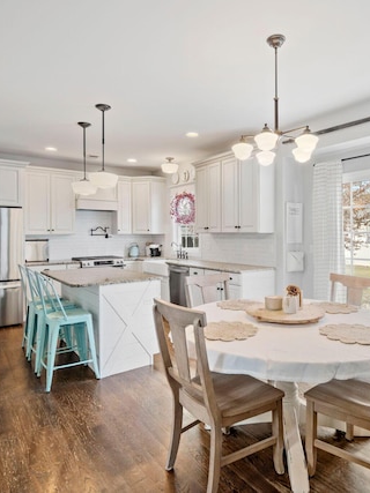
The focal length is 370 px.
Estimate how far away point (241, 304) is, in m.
2.670
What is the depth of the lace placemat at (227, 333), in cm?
199.2
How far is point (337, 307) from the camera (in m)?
2.588
